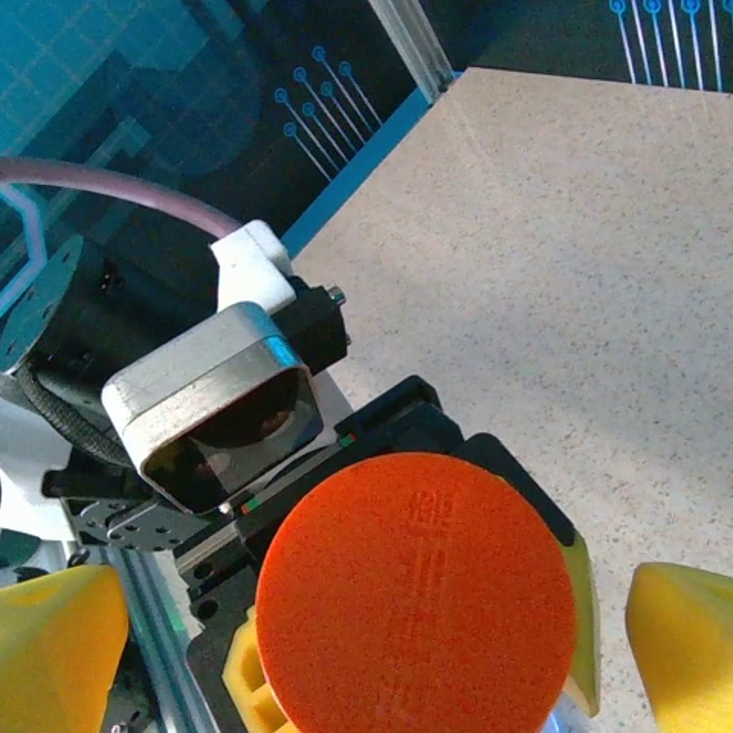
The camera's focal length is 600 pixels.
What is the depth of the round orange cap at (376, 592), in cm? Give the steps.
Real size ≈ 4.6 cm
Endpoints: (257, 592), (571, 592)
Size in pixels = 571 - 257 = 314 px
Depth = focal length · real size / size in pixels = 600 · 4.6 / 314 = 8.8 cm
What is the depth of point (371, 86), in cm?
82.5
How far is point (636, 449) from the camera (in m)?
0.421
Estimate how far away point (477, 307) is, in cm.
57.1
